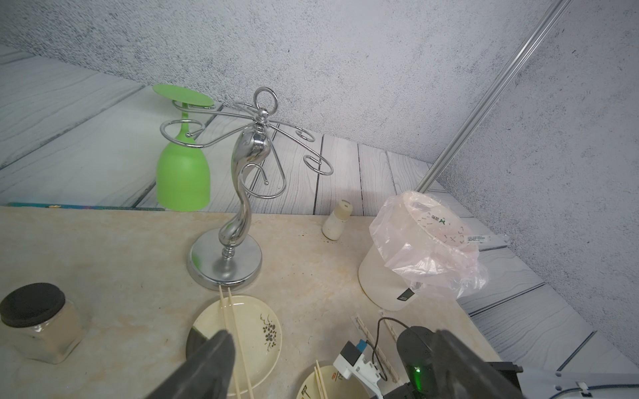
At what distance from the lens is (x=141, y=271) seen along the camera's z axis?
400 mm

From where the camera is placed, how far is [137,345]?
32.9 centimetres

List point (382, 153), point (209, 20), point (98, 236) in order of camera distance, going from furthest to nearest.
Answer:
point (382, 153)
point (98, 236)
point (209, 20)

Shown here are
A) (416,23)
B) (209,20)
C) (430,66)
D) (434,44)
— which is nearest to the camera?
(209,20)

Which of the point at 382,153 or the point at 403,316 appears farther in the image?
the point at 382,153

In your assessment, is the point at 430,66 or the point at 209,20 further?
the point at 430,66

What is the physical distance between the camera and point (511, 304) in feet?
2.214

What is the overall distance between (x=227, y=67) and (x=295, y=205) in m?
0.370

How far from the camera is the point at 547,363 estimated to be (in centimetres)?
60.1

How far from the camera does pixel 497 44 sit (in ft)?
2.017

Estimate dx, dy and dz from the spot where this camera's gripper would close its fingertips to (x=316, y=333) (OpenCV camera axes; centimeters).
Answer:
(-2.2, 18.3, 36.0)

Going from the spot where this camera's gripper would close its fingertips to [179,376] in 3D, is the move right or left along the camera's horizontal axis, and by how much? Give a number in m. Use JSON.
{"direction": "left", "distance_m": 0.045}

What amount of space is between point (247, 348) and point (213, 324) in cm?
7.1

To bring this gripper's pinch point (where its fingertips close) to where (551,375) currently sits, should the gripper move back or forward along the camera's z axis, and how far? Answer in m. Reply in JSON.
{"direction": "forward", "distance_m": 0.171}

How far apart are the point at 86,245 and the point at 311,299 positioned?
0.426 meters

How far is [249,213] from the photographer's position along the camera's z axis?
0.422 m

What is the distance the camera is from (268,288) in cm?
48.2

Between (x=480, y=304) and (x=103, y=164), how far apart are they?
41.26 inches

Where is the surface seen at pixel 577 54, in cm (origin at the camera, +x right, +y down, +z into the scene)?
(64.9, -38.7, 58.0)

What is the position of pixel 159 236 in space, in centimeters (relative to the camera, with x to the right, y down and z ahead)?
(-34.5, 4.9, 45.8)

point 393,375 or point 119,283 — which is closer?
point 119,283

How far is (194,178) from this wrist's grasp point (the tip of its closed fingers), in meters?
0.358

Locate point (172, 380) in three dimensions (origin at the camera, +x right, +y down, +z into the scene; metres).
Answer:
(-0.045, 0.046, 0.065)

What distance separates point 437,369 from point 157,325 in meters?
0.429

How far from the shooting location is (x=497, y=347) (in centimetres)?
69.7

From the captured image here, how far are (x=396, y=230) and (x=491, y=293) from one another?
1.689ft

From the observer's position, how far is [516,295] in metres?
0.665
